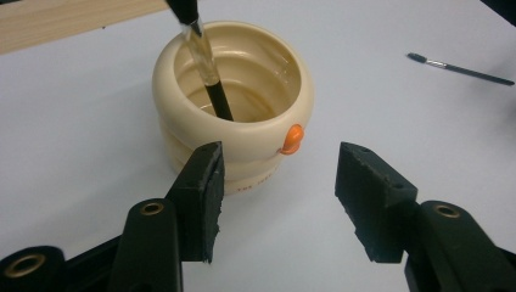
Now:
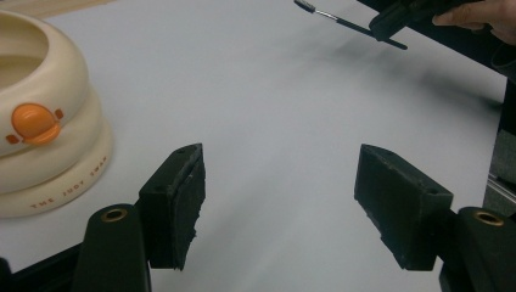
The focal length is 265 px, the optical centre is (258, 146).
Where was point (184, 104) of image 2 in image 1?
[328, 106]
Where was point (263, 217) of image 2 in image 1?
hidden
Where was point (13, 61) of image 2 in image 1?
[237, 64]
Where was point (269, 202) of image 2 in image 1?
hidden
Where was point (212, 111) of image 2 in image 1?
[352, 118]
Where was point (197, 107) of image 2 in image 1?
[339, 112]
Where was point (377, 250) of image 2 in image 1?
hidden
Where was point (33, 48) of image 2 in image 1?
[258, 56]
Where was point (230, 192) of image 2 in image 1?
hidden
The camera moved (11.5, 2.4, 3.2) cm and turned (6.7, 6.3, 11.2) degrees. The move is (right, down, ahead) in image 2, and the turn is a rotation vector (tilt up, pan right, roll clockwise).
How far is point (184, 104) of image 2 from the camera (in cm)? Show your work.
Same point in image 1: (328, 106)
Lens distortion: small
With the camera's turn undone = (328, 106) rotated by (-6.7, -6.3, -11.2) degrees = (291, 128)
Parallax in x = 291 - 184 = 107 px
Pixels from centre = 291 - 258 = 33 px
Depth = (focal length * move right - pixels from centre * move ahead) / parallax = (265 * 11.5 - 33 * 3.2) / 107 = (3047.5 - 105.6) / 107 = 2941.9 / 107 = 27.5 cm
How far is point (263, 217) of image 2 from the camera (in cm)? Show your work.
Same point in image 1: hidden, so can't triangulate
Depth by eye ~ 22.0 cm
